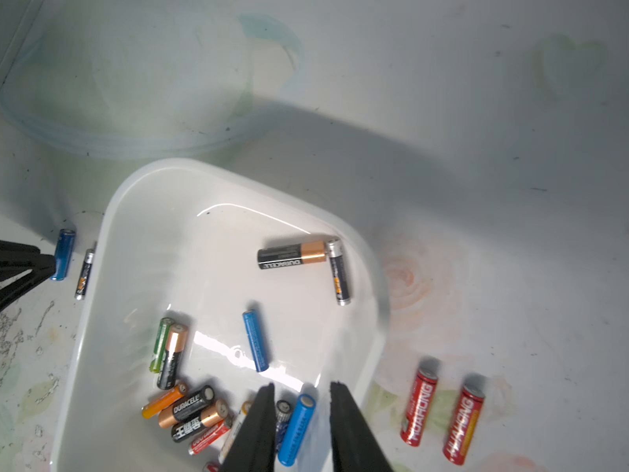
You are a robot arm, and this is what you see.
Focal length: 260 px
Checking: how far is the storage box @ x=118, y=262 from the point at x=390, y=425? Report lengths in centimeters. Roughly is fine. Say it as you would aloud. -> Twenty-two centimetres
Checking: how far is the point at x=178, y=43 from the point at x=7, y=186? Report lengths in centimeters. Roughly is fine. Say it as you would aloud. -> Twenty-one centimetres
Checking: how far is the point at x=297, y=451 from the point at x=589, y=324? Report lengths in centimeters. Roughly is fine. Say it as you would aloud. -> Twenty-two centimetres
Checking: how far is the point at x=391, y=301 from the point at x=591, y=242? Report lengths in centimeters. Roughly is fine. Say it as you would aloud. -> Thirteen centimetres
